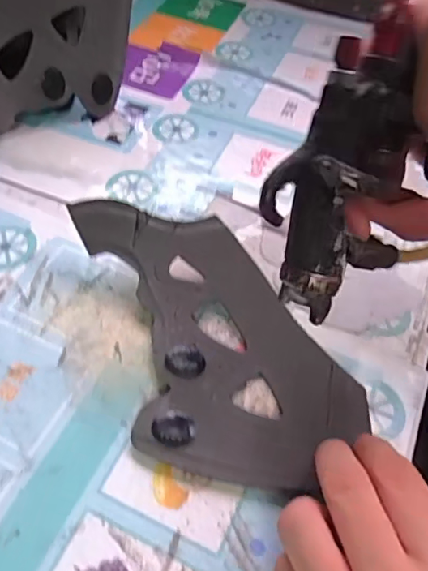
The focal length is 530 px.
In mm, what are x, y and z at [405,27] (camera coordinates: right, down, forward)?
(83, -111, 234)

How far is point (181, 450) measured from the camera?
0.911 feet

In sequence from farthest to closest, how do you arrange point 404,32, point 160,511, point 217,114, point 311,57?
1. point 311,57
2. point 217,114
3. point 160,511
4. point 404,32

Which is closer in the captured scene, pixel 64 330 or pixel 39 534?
pixel 39 534

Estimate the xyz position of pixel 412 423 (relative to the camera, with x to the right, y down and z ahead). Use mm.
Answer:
(114, 80, 307)

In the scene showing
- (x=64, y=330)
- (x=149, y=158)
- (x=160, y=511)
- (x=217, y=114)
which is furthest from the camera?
(x=217, y=114)

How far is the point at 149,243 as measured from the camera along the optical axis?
340mm

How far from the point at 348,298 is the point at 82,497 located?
0.210 meters

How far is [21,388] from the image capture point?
0.299m

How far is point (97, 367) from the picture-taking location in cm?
31.1

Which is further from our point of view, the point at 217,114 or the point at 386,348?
the point at 217,114

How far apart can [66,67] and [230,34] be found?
0.706 feet

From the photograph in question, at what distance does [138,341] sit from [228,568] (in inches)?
5.38

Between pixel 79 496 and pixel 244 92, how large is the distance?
386mm

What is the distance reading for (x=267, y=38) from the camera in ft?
1.889

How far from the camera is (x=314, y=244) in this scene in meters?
0.252

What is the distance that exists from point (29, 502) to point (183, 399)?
9.6cm

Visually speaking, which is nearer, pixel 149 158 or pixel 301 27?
pixel 149 158

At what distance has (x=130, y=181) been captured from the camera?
41.3 cm

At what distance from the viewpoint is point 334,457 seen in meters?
0.244

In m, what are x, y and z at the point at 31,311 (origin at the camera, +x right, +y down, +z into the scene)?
(-0.117, 0.017, 0.330)

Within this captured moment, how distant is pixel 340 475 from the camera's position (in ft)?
0.734

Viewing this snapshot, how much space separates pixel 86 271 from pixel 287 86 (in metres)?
0.283
